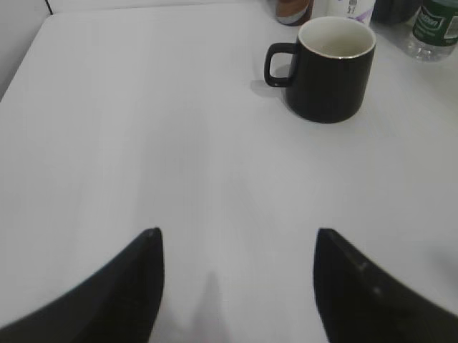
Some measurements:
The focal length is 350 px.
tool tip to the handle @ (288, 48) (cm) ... 31.1
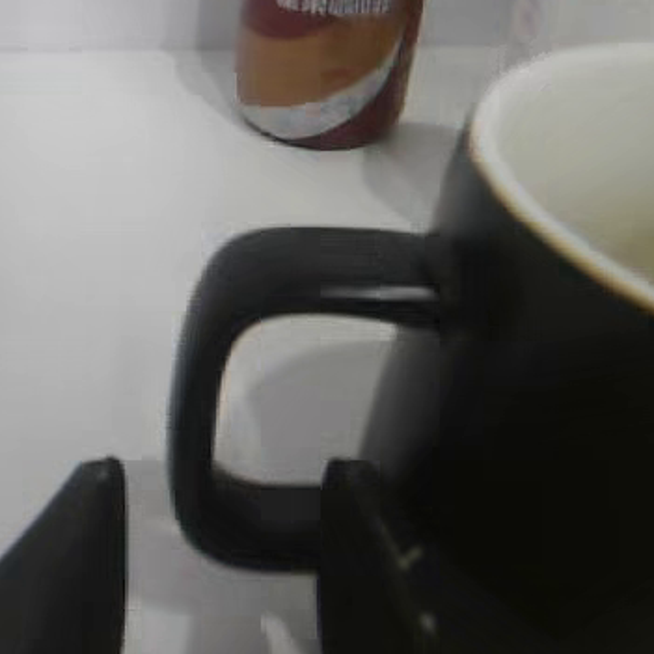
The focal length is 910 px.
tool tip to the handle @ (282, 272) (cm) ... 3.6
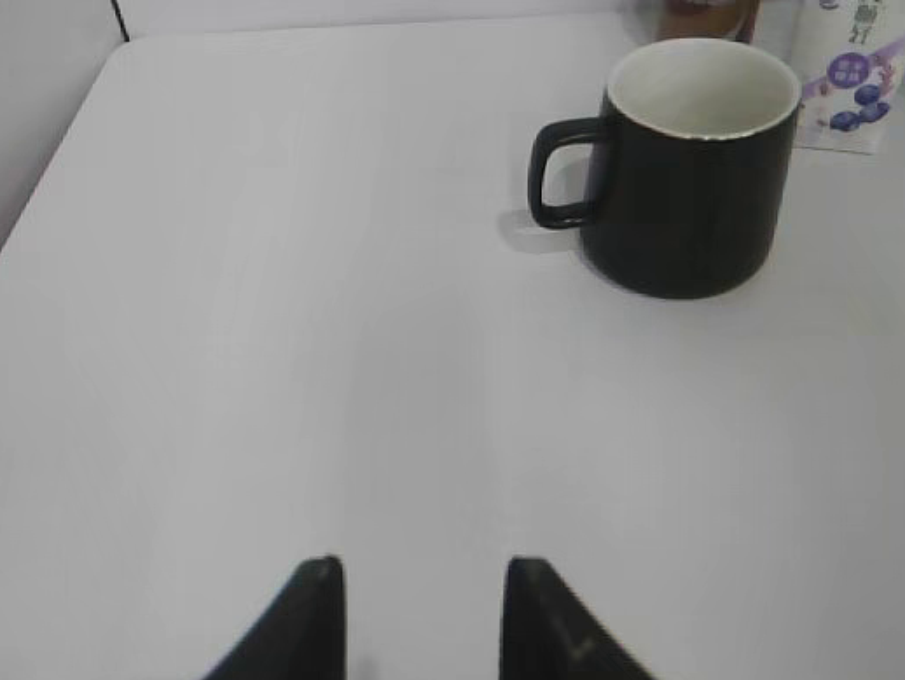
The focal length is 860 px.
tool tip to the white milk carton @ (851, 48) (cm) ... 43.1
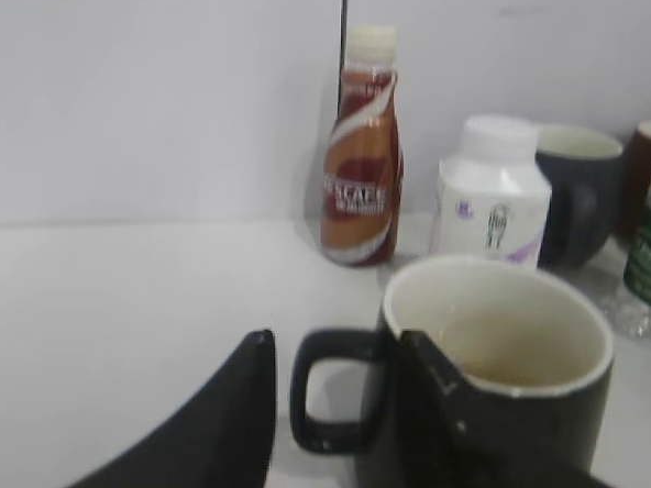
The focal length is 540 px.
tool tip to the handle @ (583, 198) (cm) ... 28.9
